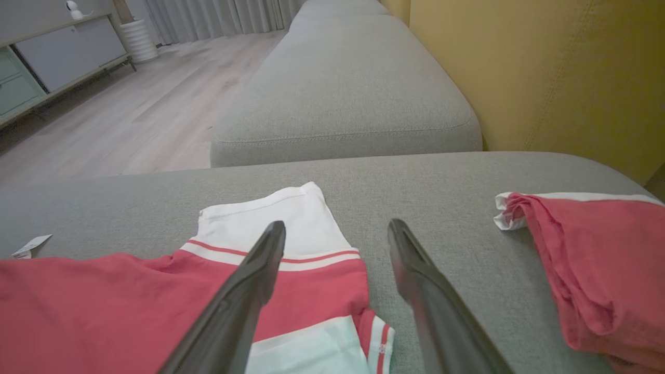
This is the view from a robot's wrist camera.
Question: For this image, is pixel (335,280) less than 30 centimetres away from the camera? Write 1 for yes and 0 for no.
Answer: 1

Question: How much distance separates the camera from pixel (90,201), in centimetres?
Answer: 33.4

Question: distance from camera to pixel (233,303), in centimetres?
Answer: 6.9

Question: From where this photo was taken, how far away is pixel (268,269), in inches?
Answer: 3.3

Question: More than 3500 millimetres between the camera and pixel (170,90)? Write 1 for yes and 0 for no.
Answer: 0

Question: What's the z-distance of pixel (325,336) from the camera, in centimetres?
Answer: 16.1

